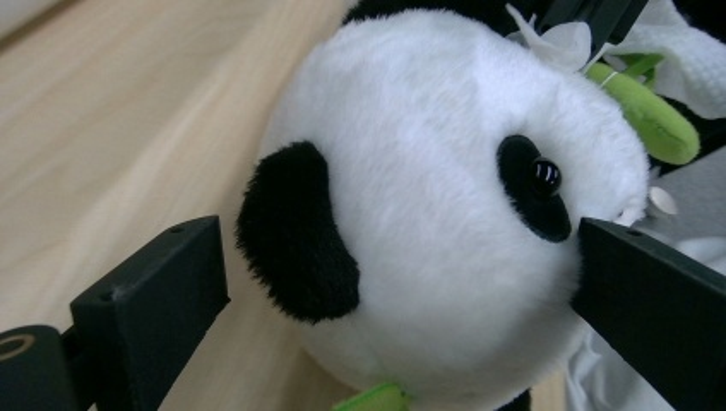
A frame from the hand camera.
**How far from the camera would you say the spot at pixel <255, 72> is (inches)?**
8.8

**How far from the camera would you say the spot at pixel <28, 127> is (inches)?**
6.6

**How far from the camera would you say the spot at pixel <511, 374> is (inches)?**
3.8

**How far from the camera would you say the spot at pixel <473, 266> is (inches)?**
3.5

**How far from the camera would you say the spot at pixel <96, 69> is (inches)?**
7.6

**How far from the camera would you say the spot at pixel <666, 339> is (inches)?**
2.6

